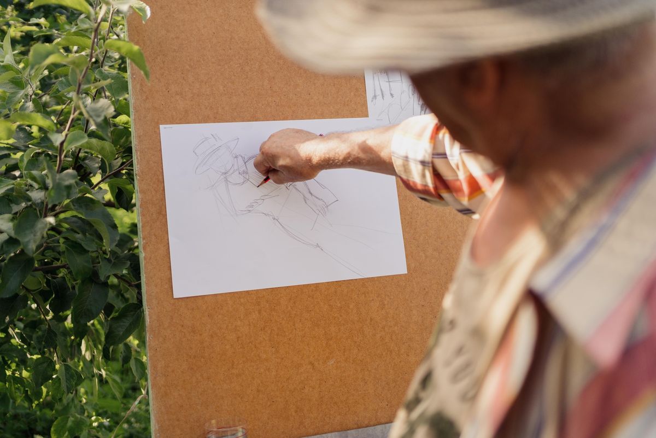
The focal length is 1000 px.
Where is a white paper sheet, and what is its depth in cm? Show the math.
Location: (274, 213)
Opposite edges: (168, 225), (394, 184)
Apparent size = sqrt((394 - 168)**2 + (225 - 184)**2) = 230 px
Real size ~ 29.5 cm
Distance from the camera = focal length * real size / apparent size = 1000 * 29.5 / 230 = 128.3 cm
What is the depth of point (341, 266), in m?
1.308
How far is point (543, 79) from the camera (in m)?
0.744
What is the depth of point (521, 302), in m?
0.769
